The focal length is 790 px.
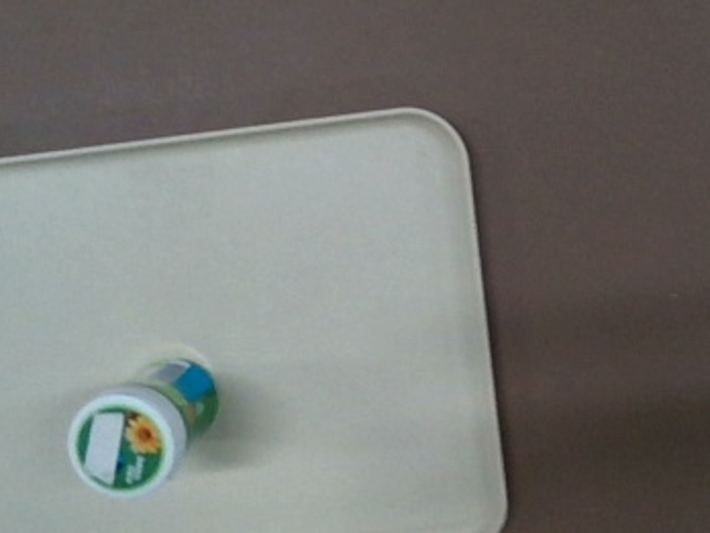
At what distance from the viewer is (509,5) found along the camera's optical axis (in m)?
0.435

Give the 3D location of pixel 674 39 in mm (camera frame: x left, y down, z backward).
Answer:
(-180, -128, -426)

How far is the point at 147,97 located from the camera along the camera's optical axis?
467mm

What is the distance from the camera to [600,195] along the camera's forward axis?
1.451 ft

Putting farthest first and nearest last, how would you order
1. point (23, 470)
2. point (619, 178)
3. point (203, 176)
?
point (23, 470) > point (203, 176) > point (619, 178)

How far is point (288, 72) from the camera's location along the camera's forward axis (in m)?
0.456

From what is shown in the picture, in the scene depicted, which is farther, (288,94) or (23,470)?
(23,470)

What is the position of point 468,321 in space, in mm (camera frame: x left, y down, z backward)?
(-67, 32, -458)

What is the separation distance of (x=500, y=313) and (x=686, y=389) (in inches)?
4.75

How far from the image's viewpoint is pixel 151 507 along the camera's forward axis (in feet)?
1.636

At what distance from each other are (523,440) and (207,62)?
0.289 metres

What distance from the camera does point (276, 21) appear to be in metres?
0.453

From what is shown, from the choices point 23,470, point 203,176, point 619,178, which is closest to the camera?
point 619,178

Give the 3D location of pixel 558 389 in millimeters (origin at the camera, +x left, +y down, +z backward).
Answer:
(-122, 73, -460)

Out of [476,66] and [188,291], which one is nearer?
[476,66]

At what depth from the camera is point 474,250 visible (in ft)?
1.476

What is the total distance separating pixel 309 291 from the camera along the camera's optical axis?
1.538ft

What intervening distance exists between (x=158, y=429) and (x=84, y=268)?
0.425 ft

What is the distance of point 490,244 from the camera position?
0.454m

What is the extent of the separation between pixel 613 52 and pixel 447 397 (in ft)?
0.725

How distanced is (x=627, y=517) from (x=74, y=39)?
0.432 m

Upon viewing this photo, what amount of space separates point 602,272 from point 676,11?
15.3cm
